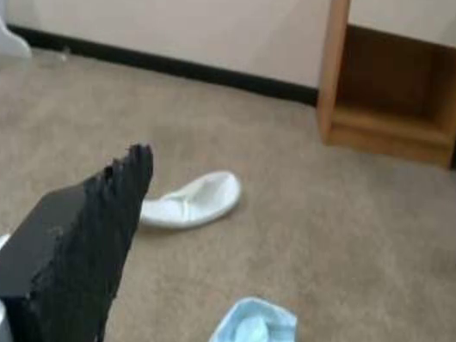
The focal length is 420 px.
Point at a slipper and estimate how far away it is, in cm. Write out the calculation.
Location: (208, 198)
Edge pixels: (184, 188), (200, 225)
Size in pixels = √((200 - 184)² + (225 - 188)²) = 40 px
True size ≈ 8.2 cm
Depth = focal length · true size / size in pixels = 420 · 8.2 / 40 = 86.1 cm
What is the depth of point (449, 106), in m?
1.287
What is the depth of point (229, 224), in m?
0.815
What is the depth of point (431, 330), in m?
0.679
